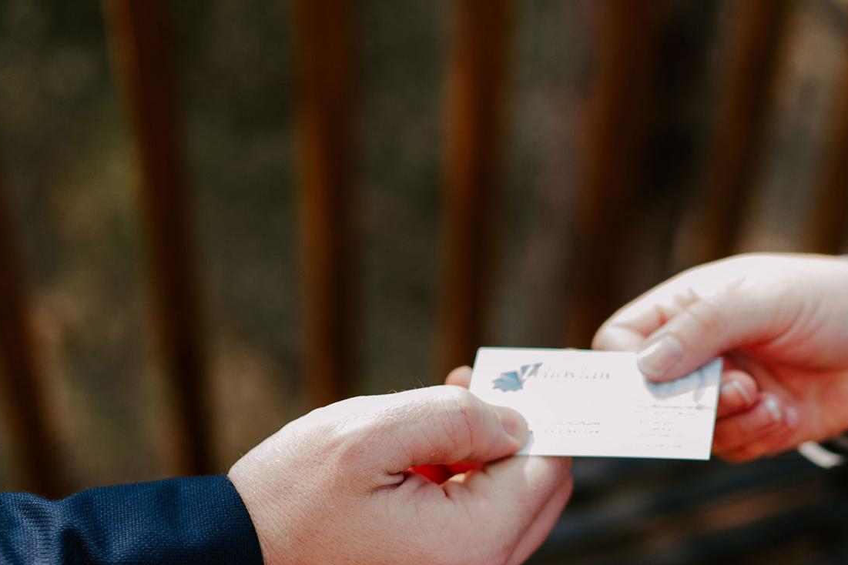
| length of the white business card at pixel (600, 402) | 9.0 centimetres |
